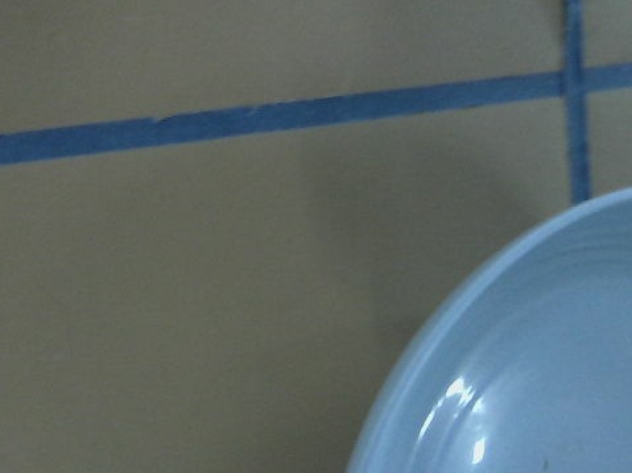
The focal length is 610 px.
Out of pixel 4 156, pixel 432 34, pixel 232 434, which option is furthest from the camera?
pixel 432 34

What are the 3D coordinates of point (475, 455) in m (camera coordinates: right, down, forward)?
(0.051, 0.069, 0.194)

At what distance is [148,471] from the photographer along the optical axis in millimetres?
209

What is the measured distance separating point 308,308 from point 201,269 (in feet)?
0.14

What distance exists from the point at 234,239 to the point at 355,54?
0.266ft

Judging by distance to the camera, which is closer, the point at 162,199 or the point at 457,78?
the point at 162,199

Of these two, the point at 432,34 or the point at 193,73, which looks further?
the point at 432,34

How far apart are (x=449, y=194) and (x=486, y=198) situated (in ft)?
0.05

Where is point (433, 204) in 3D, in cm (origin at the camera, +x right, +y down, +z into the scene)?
(4.5, -1.2, 24.0)

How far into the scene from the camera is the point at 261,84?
0.22 metres

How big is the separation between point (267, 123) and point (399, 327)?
91 mm

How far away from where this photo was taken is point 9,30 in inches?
7.62

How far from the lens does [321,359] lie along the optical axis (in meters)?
0.23

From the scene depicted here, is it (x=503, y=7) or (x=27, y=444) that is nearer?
(x=27, y=444)

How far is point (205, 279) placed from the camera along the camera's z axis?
8.41 inches

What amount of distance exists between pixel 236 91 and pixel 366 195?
0.06 metres

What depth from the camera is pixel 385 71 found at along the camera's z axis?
23.3 centimetres

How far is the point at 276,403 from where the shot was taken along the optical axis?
8.73 inches

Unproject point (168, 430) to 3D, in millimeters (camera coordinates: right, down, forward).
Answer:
(-52, 68, 211)

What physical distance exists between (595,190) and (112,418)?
0.21 m

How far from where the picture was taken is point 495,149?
0.25 m

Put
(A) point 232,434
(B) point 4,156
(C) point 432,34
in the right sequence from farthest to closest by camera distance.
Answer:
1. (C) point 432,34
2. (A) point 232,434
3. (B) point 4,156

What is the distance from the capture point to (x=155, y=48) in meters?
0.21
